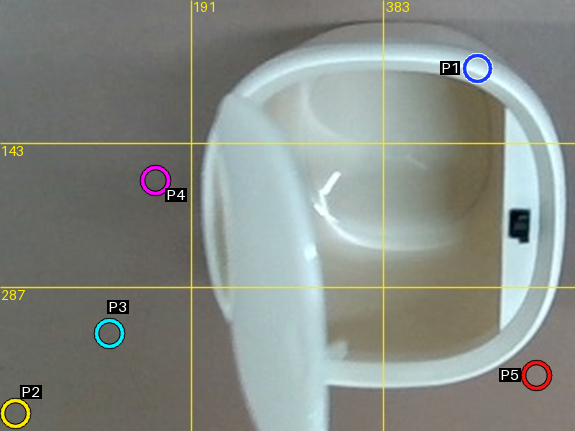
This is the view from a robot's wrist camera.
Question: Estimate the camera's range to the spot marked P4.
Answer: 44.8 centimetres

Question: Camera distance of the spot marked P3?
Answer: 48.4 centimetres

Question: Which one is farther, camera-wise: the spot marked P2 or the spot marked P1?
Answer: the spot marked P2

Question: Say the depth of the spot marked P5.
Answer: 44.8 centimetres

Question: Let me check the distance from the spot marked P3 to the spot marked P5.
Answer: 24.4 centimetres

